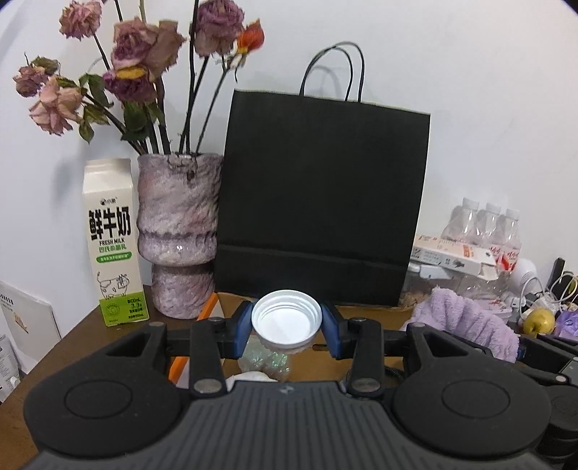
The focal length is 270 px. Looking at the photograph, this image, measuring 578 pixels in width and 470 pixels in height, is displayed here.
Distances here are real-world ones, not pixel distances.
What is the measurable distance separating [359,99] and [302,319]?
1.238 feet

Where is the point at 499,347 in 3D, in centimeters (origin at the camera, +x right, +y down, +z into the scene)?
(13.6, 6.8, 12.3)

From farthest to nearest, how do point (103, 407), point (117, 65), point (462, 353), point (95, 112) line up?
point (95, 112)
point (117, 65)
point (462, 353)
point (103, 407)

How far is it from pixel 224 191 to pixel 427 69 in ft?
1.338

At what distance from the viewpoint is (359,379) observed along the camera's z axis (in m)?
0.063

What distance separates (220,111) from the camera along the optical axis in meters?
0.398

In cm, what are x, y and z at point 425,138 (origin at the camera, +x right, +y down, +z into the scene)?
(16.9, -12.6, 28.4)

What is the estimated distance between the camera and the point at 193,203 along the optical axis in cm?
32.7

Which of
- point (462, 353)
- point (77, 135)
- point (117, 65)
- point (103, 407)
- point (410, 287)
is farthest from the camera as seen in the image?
point (77, 135)

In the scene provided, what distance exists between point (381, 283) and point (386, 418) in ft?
1.032

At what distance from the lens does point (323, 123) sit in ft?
0.985

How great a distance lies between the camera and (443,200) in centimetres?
42.6

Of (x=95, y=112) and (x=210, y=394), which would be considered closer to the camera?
(x=210, y=394)

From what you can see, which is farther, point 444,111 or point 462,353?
point 444,111

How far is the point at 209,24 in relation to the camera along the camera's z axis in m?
0.196

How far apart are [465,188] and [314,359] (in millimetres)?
400

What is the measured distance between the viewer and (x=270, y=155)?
31.4cm

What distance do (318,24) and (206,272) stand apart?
450mm

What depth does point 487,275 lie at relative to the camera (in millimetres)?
306

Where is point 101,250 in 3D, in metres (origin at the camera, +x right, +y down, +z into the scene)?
(-0.245, 0.011, 0.296)

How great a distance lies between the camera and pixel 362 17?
0.336 metres

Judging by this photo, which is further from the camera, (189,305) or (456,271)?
(189,305)

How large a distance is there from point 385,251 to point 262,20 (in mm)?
426
